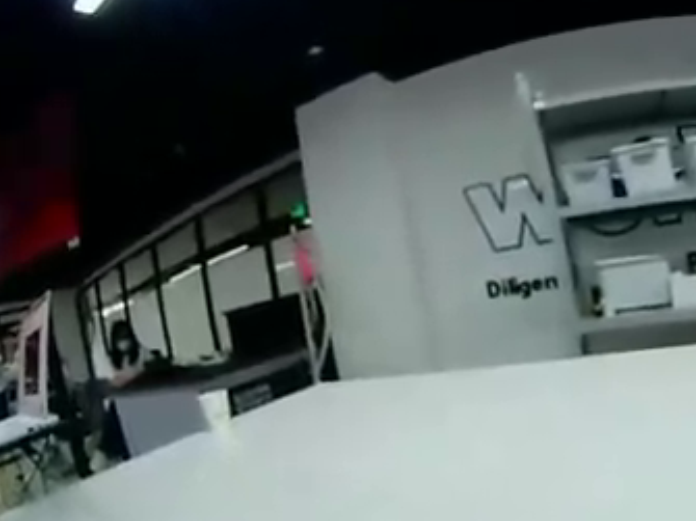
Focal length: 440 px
Operator: what's the gap in depth from the point at column 593, row 59 to the point at column 104, row 277
Robot: 347 centimeters
Operator: depth of the point at column 659, row 156
Robot: 162 centimeters
Operator: From the camera, how far is the point at column 142, row 517?
Robot: 46 centimeters
Operator: Please tell me the depth of the point at column 645, row 221 as seen from the camera.
Robot: 219 centimeters
Operator: Depth reading at the point at column 622, row 229?
Robot: 226 centimeters
Operator: Find the distance between the point at column 622, row 229 and the point at column 593, row 59.
Robot: 118 centimeters
